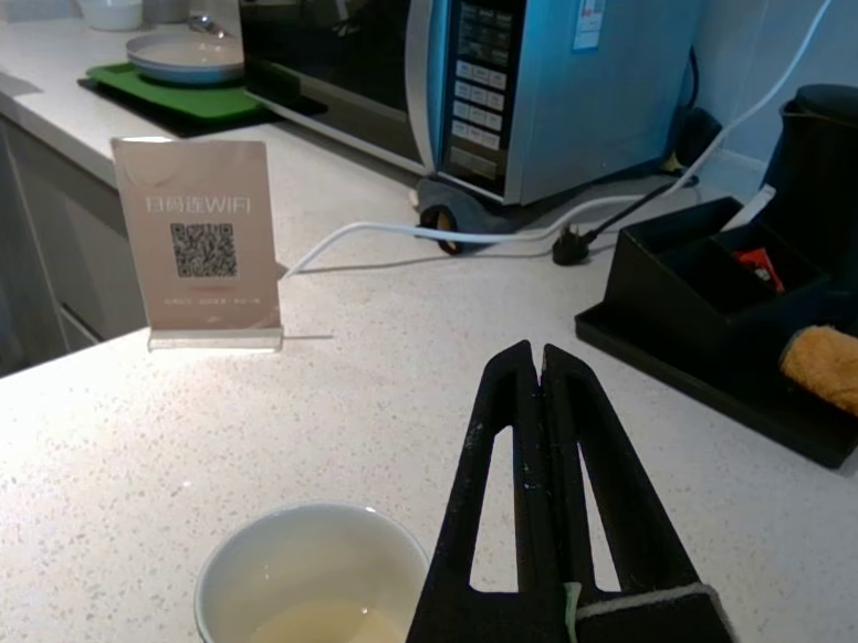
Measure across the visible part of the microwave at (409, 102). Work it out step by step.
True span ≈ 53.8 cm
Endpoints: (262, 102), (681, 102)
Apparent span = 681 − 262 = 419 px
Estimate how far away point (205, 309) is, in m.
0.555
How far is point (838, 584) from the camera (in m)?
0.432
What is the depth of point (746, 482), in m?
0.496
